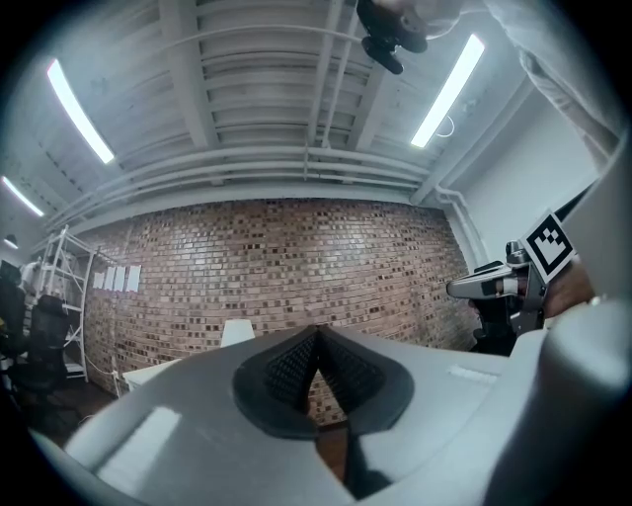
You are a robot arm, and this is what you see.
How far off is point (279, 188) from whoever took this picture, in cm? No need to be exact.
171cm

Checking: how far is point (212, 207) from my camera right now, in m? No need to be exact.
1.47m

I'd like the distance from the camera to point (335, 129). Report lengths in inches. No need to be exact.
58in

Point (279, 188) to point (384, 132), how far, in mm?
1541mm

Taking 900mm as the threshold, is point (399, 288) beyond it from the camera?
yes

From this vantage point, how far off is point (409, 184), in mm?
1825mm

